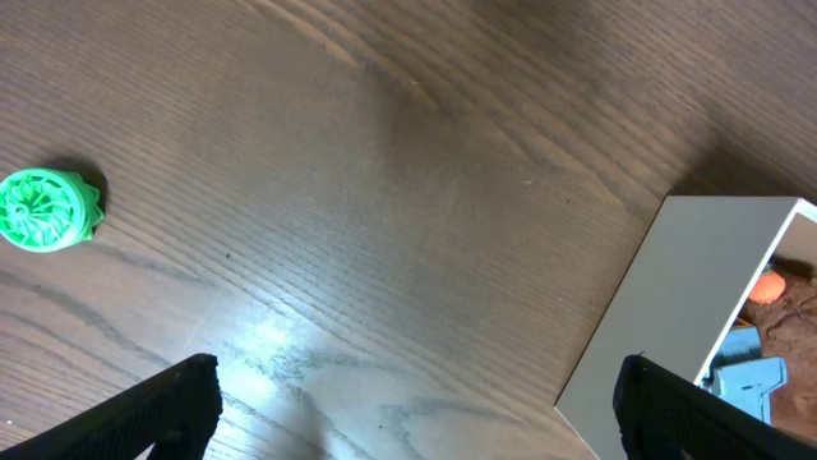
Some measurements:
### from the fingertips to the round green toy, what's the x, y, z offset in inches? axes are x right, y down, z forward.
[-8.7, -1.7, 6.2]

